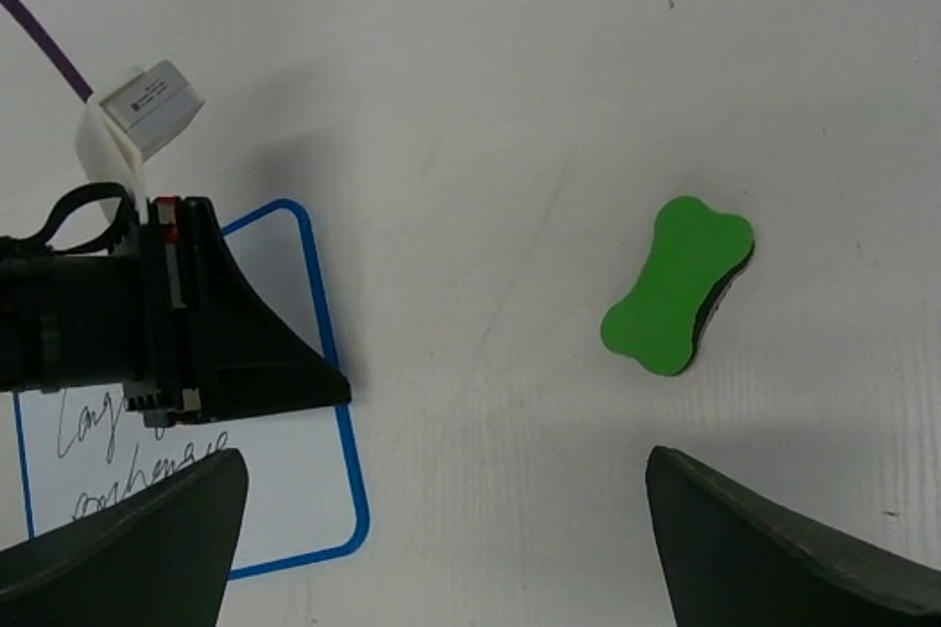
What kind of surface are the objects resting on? A pale, scuffed flat surface
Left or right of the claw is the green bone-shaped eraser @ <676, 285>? Right
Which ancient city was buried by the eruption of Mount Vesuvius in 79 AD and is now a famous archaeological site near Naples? The city was Pompeii.
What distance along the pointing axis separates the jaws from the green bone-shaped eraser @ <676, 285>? About 13.3 centimeters
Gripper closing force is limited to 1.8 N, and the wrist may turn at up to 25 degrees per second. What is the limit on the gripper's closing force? 1.8 N
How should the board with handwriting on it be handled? Hold it by the edges to avoid smudging the writing
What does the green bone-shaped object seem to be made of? It seems to be made of soft foam or felt with a darker layer underneath.
